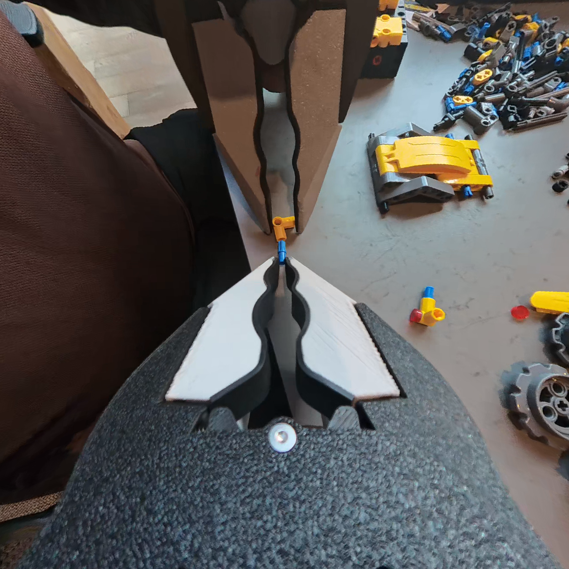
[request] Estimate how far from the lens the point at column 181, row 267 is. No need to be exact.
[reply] Approximately 23 centimeters.
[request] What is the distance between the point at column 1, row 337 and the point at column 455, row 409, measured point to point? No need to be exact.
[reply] Approximately 19 centimeters.
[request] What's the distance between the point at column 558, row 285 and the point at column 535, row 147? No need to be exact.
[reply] Approximately 11 centimeters.
